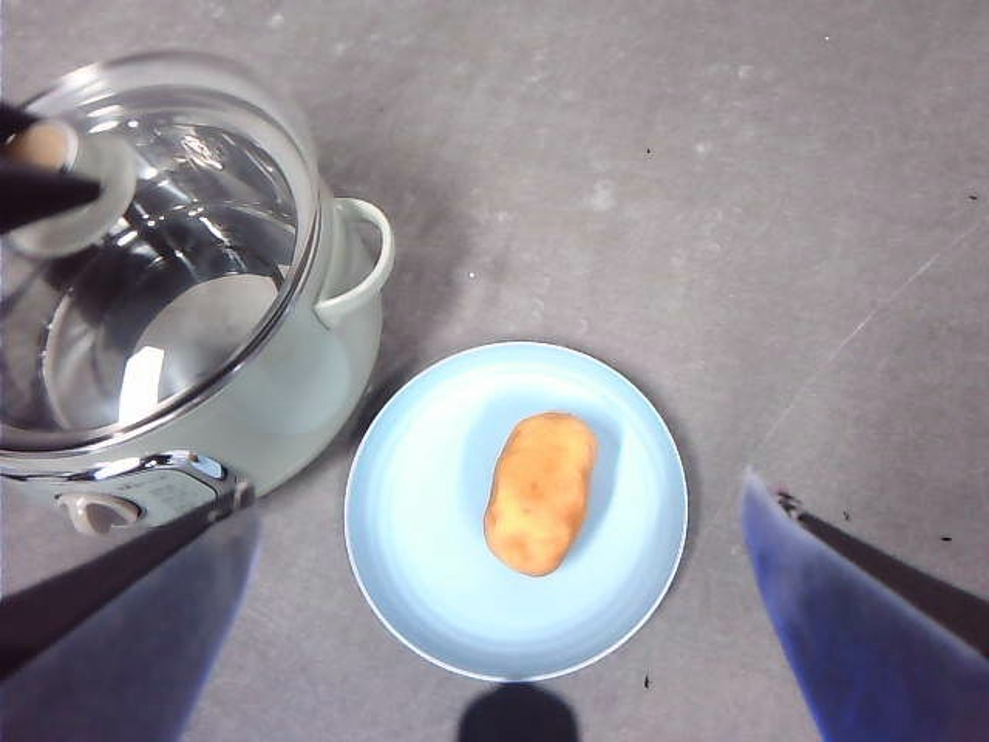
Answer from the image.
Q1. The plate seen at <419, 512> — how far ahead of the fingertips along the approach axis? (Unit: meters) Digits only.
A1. 0.251

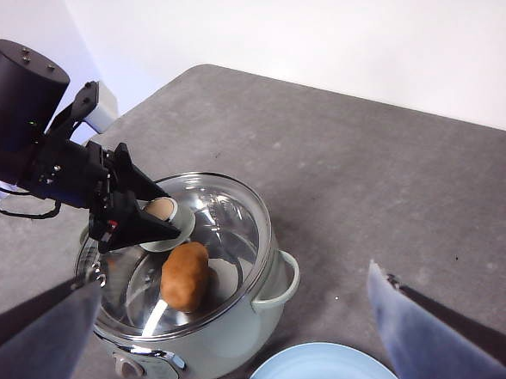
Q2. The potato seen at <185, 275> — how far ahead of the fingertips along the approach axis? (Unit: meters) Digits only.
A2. 0.289

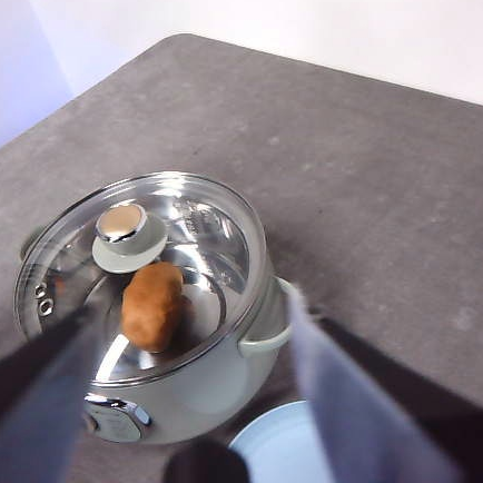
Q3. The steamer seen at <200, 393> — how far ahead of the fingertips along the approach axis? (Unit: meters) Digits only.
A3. 0.217

